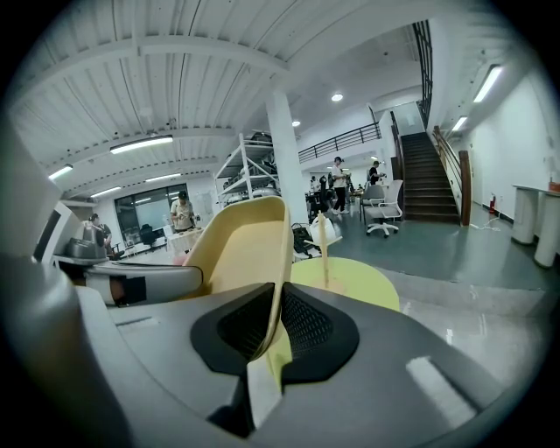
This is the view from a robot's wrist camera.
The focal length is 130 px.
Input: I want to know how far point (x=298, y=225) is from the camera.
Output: 5.4 ft.
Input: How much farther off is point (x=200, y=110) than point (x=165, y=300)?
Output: 5.2 ft.
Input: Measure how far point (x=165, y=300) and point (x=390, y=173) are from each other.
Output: 10.8 ft.
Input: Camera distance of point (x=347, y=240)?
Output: 6.4 ft.
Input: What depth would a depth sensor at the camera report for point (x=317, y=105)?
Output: 16.8 ft.
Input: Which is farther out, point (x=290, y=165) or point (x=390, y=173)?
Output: Point (x=390, y=173).
